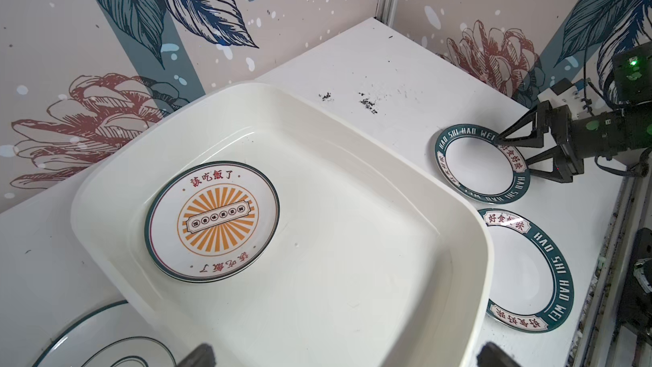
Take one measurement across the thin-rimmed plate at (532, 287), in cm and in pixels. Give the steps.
True span ≈ 16.9 cm
Opposite edges: (523, 217), (533, 332)
Apparent span = √((533 − 523)² + (332 − 217)²) = 115 px
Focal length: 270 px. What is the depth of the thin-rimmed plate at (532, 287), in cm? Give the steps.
Distance from the camera = focal length × true span / apparent span = 270 × 16.9 / 115 = 39.7 cm
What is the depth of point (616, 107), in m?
0.388
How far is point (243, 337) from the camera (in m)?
0.335
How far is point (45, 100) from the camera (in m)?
0.368
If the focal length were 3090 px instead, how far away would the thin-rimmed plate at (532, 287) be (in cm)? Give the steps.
Distance from the camera = focal length × true span / apparent span = 3090 × 16.9 / 115 = 454.1 cm
